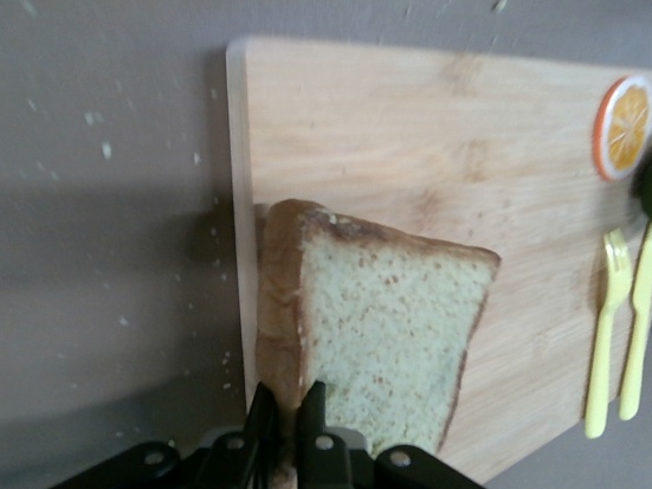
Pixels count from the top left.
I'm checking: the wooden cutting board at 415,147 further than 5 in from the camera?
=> yes
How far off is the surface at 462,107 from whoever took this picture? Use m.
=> The camera is 0.195 m from the surface at 462,107.
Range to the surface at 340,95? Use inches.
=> 6.4 in from the camera.
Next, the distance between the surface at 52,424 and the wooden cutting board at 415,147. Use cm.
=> I get 16.5 cm.
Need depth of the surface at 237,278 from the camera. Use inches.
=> It's about 6.8 in away.
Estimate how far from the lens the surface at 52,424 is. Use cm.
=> Maybe 14.9 cm.
